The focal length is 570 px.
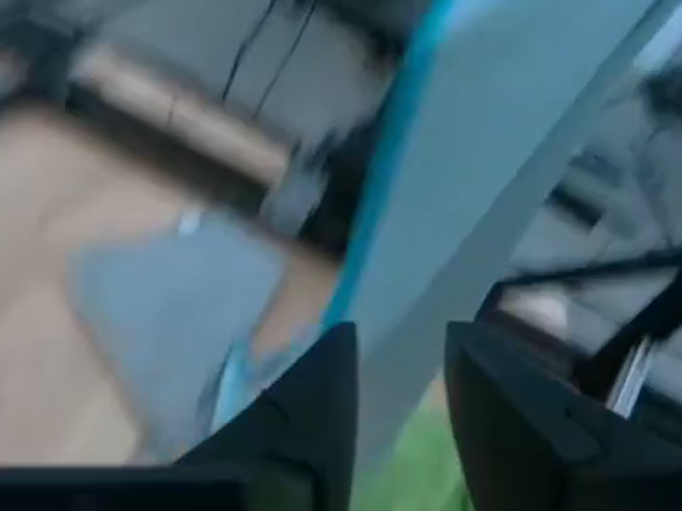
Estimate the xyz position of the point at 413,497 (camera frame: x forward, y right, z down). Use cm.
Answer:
(44.2, 5.6, 18.8)

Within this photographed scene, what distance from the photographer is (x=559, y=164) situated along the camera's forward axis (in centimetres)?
15.3

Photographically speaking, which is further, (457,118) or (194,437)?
(194,437)

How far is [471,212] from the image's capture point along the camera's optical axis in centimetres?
15.2

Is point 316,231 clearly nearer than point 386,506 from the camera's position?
No

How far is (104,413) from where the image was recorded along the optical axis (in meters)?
0.421

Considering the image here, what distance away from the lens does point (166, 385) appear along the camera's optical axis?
454 millimetres

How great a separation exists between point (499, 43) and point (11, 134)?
582mm

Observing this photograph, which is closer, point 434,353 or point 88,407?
point 434,353

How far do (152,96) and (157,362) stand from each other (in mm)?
405

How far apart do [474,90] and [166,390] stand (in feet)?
1.254

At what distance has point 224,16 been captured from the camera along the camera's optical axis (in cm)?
304.9

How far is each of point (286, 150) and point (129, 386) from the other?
16.51 inches

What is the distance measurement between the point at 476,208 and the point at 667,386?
69.8 centimetres

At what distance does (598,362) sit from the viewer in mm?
653

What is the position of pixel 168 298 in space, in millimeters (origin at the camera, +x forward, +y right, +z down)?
(515, -155, 39)

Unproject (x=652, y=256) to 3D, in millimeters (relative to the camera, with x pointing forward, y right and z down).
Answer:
(560, 311, 1)

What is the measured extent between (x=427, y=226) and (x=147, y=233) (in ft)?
1.534

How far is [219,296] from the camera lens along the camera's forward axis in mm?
540

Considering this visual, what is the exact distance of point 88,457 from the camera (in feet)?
1.293

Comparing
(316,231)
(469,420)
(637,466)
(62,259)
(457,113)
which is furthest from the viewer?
(316,231)

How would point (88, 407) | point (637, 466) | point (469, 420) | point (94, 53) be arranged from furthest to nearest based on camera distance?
1. point (94, 53)
2. point (88, 407)
3. point (469, 420)
4. point (637, 466)

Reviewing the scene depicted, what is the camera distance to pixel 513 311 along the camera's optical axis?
0.706 m
